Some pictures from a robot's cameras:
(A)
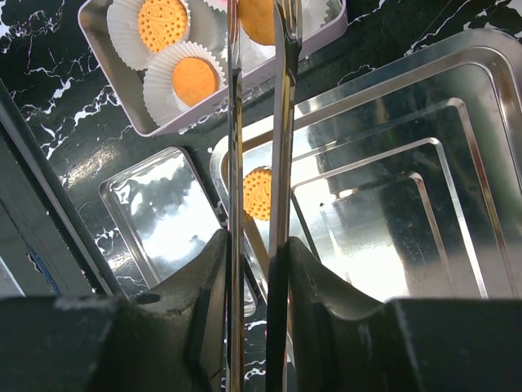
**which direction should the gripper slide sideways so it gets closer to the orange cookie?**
left

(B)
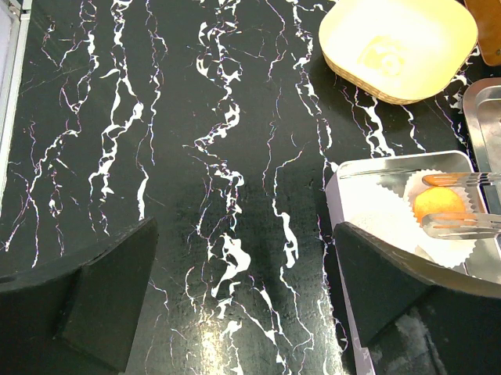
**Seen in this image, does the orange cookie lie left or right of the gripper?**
right

